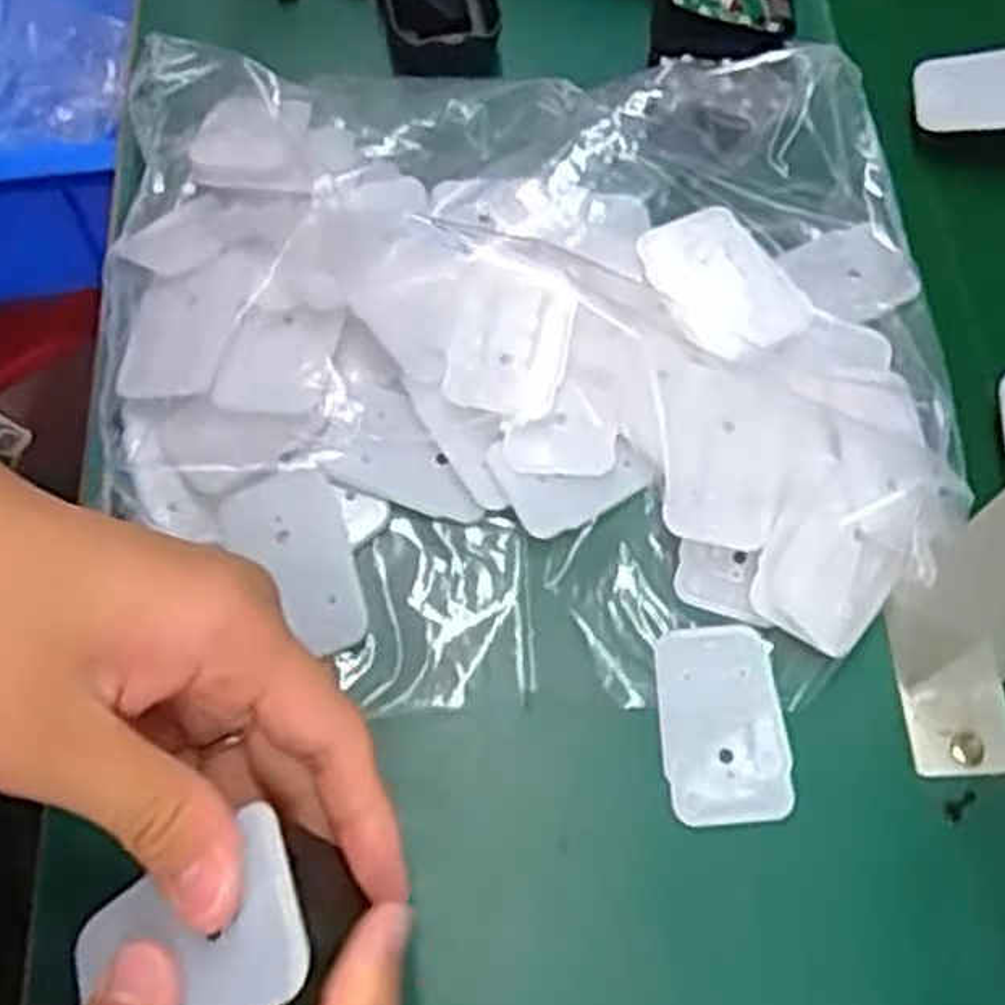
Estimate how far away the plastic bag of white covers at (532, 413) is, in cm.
44.7
